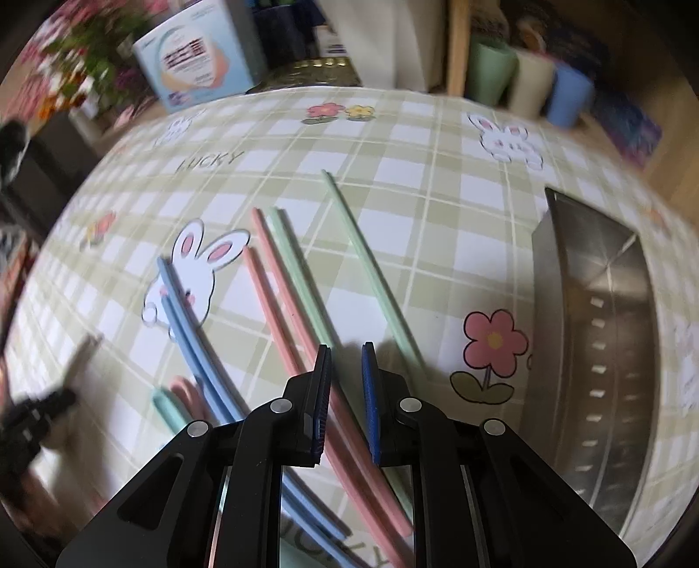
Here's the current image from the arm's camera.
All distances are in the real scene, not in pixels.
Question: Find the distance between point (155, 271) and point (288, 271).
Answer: Approx. 4.7 inches.

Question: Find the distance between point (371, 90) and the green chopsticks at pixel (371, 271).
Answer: Approx. 10.6 inches.

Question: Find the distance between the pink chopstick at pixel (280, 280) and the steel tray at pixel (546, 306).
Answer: Approx. 6.0 inches.

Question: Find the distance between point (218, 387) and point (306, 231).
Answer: Approx. 4.4 inches.

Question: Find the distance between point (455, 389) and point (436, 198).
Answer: Approx. 5.1 inches.

